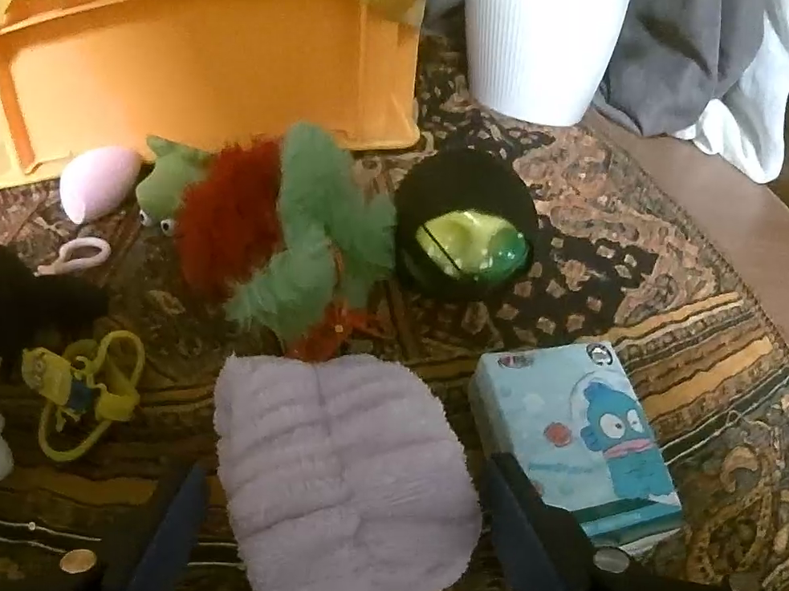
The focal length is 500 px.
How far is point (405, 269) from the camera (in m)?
0.195
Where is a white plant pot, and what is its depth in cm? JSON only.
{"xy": [547, 5], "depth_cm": 27.7}
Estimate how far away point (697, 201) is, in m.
0.299
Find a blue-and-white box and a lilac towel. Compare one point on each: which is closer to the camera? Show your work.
Blue-and-white box: pixel (566, 410), depth ≈ 13.7 cm
Lilac towel: pixel (343, 460), depth ≈ 10.6 cm
Depths: 10.6 < 13.7
Closer: lilac towel
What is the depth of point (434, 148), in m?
0.306
